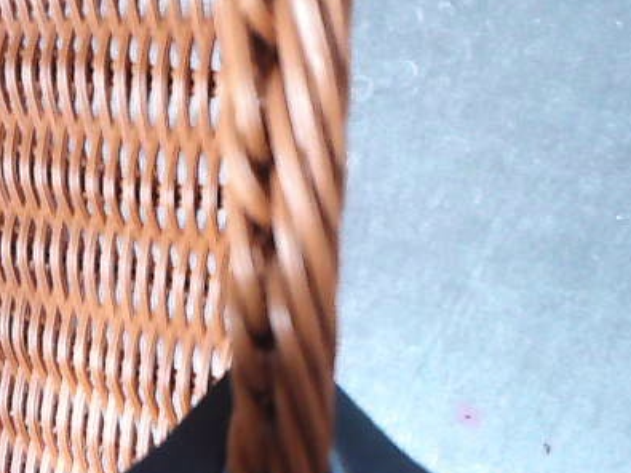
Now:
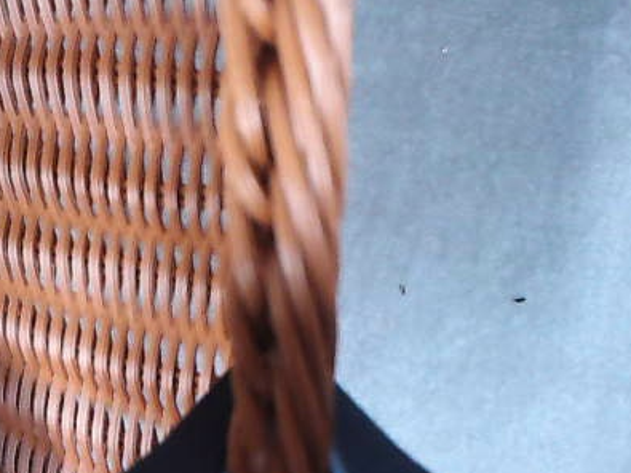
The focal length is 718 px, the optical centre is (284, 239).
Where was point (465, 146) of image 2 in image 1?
[630, 313]
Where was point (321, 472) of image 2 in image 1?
on the gripper
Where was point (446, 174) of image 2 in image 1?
[607, 339]
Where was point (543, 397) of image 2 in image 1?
out of view
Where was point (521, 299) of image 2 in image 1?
out of view
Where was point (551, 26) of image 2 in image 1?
out of view
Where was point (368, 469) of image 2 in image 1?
on the gripper
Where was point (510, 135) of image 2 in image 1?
out of view
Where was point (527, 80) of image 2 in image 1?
out of view
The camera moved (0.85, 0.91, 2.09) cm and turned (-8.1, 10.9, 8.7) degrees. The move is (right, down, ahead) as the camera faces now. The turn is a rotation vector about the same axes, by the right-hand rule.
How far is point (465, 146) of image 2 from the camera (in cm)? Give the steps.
Same point in image 1: (630, 313)
Lens distortion: small
Without the rotation = (630, 313) rotated by (8.1, -10.9, -8.7) degrees = (474, 170)
Disparity in y = 170 - 146 = 24 px
Pixels from centre = 170 - 239 = -69 px
Depth = (focal length · move down - pixels from centre · move ahead) / disparity = (718 · 0.91 - (-69) · 2.09) / 24 = (653.38 - (-144.21)) / 24 = 797.59 / 24 = 33.2 cm
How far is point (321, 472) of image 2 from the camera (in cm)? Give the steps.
Same point in image 1: it moves with the camera, so can't triangulate
Estimated depth ≈ 8.9 cm
